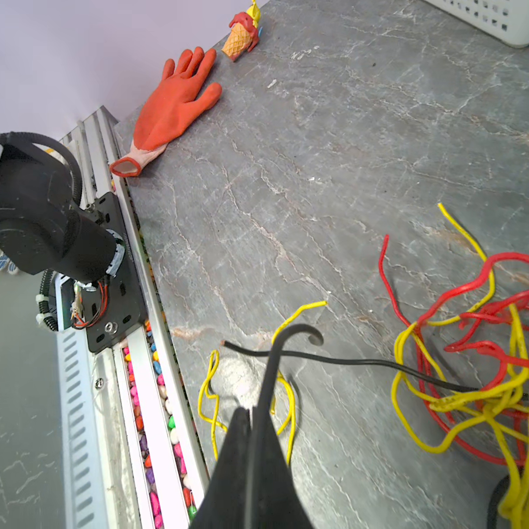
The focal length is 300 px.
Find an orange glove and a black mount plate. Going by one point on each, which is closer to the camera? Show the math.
Orange glove: at (172, 109), depth: about 40.8 cm
Black mount plate: at (125, 313), depth: about 30.9 cm
Depths: 30.9 < 40.8
Closer: black mount plate
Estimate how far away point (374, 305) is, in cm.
22.7
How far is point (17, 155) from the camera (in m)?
0.239
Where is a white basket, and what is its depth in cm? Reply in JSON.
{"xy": [516, 20], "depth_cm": 24.0}
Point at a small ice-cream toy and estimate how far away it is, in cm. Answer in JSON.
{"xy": [243, 39], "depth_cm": 40.9}
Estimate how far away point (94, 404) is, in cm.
29.0
